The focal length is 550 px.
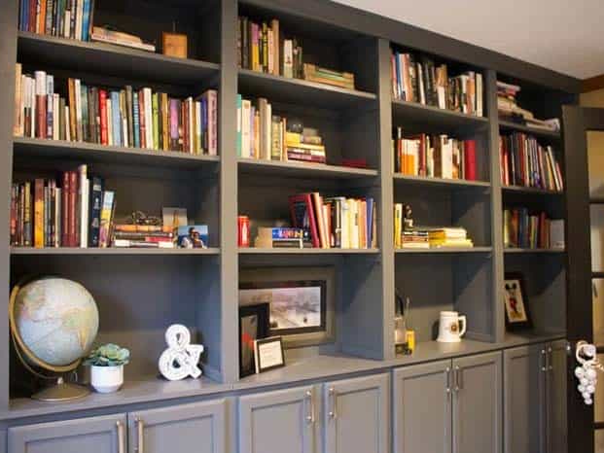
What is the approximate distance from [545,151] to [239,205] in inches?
86.8

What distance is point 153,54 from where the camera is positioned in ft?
7.26

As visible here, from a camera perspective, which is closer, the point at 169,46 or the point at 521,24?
the point at 169,46

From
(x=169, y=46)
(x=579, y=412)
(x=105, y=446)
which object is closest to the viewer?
(x=105, y=446)

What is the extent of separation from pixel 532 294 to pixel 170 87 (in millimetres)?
2892

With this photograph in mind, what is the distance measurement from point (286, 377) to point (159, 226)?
2.82 ft

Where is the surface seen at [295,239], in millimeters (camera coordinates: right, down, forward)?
(-32, 62, 2615)

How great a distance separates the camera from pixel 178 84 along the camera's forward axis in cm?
256

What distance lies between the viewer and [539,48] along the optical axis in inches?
128

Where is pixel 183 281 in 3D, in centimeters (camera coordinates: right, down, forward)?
(-55, 26, 256)

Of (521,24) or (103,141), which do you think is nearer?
(103,141)

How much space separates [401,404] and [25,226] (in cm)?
191

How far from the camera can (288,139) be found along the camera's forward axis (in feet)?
8.65

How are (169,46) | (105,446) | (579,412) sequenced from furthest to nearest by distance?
(579,412), (169,46), (105,446)

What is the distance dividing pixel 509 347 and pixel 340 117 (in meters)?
1.69

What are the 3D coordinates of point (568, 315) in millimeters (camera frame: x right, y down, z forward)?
(1399, 467, 2898)

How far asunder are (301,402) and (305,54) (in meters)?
1.81

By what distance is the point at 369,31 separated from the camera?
2.80 metres

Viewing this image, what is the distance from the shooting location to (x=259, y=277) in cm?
277

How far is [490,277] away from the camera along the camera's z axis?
132 inches

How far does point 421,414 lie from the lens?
2860 mm

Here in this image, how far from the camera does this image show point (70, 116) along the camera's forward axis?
6.92 feet

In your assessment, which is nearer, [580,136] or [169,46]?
[169,46]
